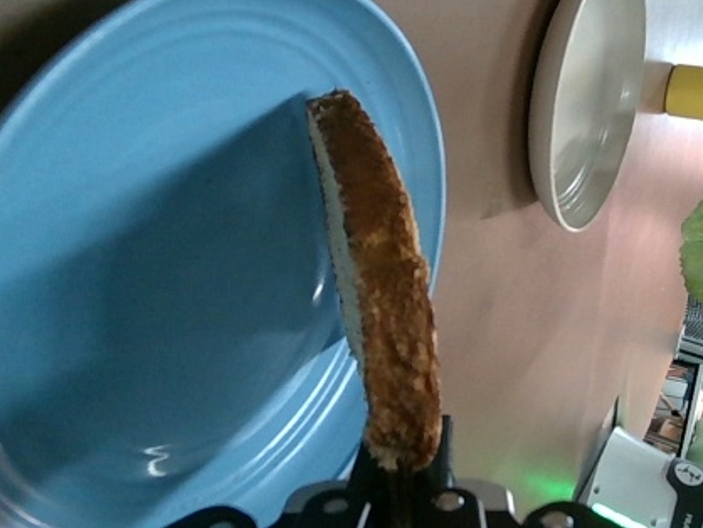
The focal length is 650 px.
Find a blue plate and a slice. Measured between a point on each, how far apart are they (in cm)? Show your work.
Blue plate: at (130, 360), depth ≈ 19.1 cm
Slice: at (380, 266), depth ≈ 12.1 cm
Difference in the image plane ≈ 8.9 cm
Depth difference = 19.1 - 12.1 = 7.0 cm
Total distance = √(difference in the image plane² + depth difference²) = √(8.9² + 7.0²) = 11.3 cm
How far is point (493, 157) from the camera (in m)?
0.393
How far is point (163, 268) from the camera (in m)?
0.196
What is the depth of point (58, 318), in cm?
16.8
